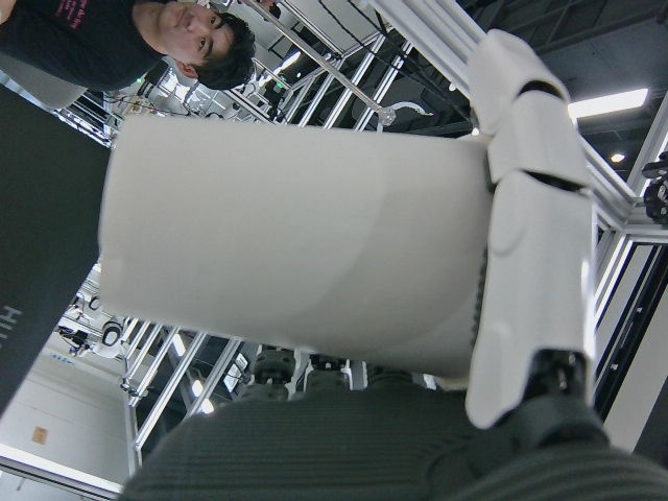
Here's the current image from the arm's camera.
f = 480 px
Operator: Where along the depth axis is the person at (115,47), counting from the camera in centimeters? Answer in a sentence.
Robot: The distance between the lens and the person at (115,47) is 124 centimeters.
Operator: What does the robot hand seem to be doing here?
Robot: Holding a plain white object
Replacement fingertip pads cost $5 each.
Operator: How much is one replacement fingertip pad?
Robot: $5
Operator: Please compare the point at (180,211) and the point at (426,414) and say which is nearer to the camera. Answer in a sentence.
Robot: Weighing the point at (180,211) against the point at (426,414) for camera distance, the nearer is the point at (426,414).
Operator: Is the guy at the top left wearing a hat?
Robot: No, his head is bare.
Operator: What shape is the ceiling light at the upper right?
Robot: A long, thin rectangle
